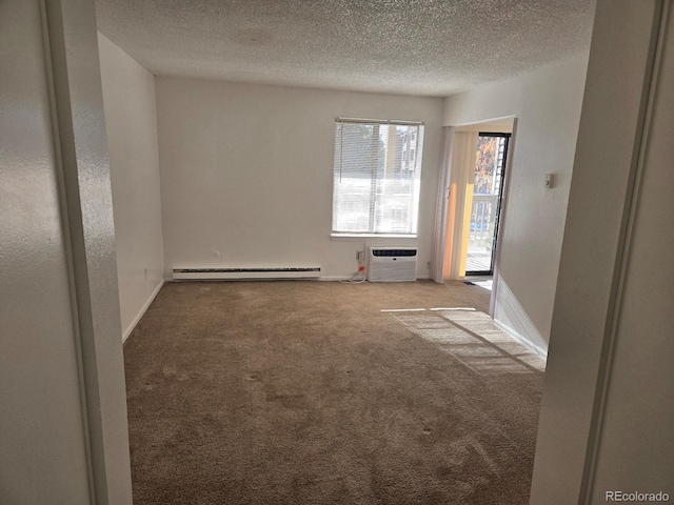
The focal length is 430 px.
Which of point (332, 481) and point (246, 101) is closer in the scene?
point (332, 481)

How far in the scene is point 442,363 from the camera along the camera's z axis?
11.2 feet

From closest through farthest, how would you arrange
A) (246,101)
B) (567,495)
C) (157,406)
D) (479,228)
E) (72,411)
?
(72,411) < (567,495) < (157,406) < (246,101) < (479,228)

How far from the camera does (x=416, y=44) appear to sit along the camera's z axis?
311cm

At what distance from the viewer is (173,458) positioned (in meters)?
2.21

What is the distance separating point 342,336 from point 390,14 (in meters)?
2.58

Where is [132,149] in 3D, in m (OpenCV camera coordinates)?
(-1.87, -0.94, 3.91)

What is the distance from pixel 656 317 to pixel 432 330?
3333mm

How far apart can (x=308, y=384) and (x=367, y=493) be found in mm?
1067

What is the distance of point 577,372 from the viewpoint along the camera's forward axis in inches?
40.3

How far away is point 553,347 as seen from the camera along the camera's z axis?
113 cm

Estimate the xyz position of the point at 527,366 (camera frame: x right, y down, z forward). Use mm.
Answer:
(1535, 923, 3459)

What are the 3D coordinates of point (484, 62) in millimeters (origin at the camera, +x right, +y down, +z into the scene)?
(1242, -1596, 3598)

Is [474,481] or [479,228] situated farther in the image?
[479,228]

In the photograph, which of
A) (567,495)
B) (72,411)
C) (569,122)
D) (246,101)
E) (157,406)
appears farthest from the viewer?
(246,101)

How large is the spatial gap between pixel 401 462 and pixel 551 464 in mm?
1256

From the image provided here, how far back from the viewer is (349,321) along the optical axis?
14.0 ft

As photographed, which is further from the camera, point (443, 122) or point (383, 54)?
point (443, 122)

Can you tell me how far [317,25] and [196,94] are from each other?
280 centimetres

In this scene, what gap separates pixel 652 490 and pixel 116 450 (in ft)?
4.01

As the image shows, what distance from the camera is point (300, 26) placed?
2.79 m

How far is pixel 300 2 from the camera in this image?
92.5 inches

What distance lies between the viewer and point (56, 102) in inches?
32.1
